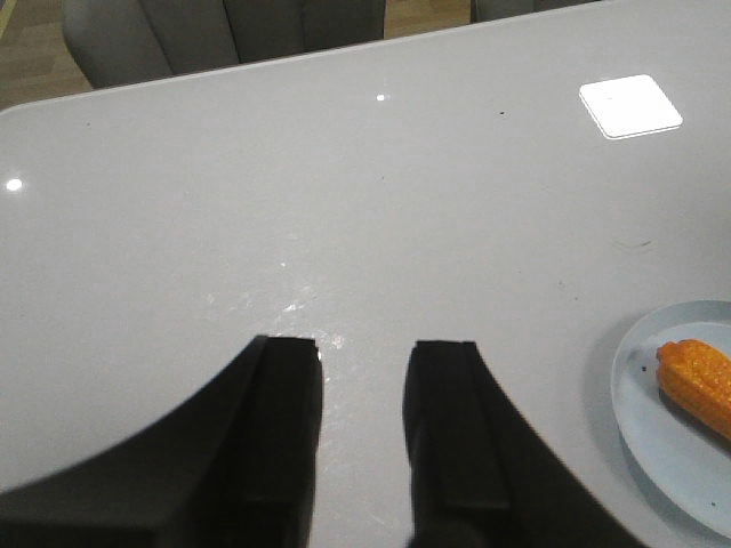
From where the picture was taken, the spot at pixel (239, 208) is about 60.0 centimetres away.
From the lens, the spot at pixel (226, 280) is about 54.1 centimetres away.
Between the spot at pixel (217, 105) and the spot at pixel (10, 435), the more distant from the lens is the spot at pixel (217, 105).
